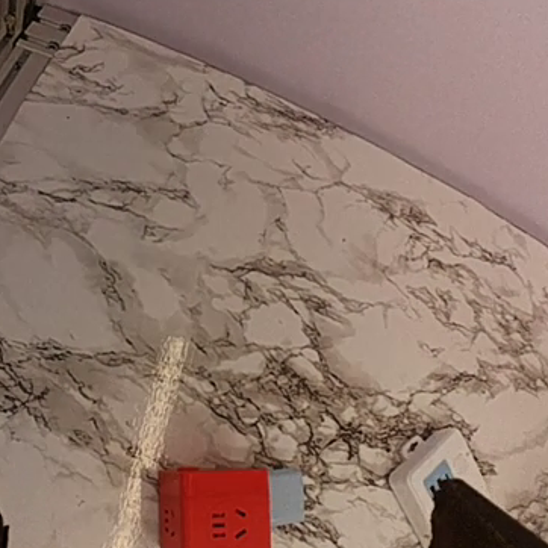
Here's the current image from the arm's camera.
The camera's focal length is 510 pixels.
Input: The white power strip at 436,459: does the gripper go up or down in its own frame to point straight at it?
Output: Move the gripper down.
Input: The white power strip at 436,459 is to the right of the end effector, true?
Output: yep
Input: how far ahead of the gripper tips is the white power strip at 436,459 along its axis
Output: Roughly 22 cm ahead of the tips.
